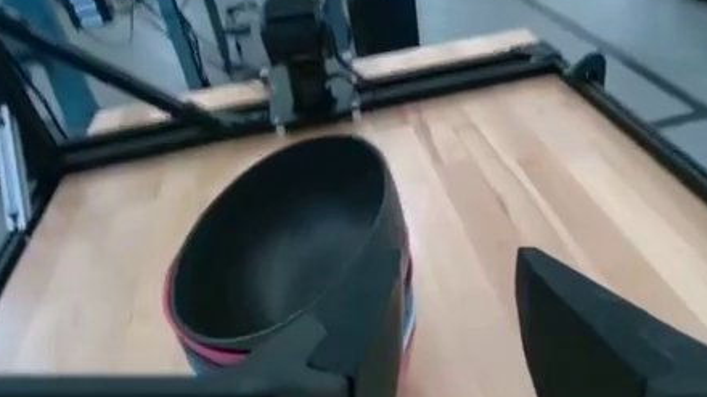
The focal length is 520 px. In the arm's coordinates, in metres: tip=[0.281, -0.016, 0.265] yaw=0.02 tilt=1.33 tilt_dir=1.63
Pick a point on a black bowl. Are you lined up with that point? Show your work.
Black bowl: pixel (285, 233)
Spot straight below the gripper: below the image
Error right in the image ≈ -0.120 m
Error up in the image ≈ 0.197 m
Image right, in the arm's axes = (cos(yaw), sin(yaw)) = (cos(0.02), sin(0.02)) = (1.000, 0.020)
Image up, in the arm's axes = (-sin(yaw), cos(yaw)) = (-0.020, 1.000)
Move = error right × image right + error up × image up = -0.120 × (1.000, 0.020) + 0.197 × (-0.020, 1.000) = (-0.124, 0.195) m
Target = tip + move = (0.281, -0.016) + (-0.124, 0.195) = (0.157, 0.179) m
Distance to move = √((-0.124)² + 0.195²) = 0.231 m
Lined up (within 0.02 m)? 0.231 ≥ 0.02, so no
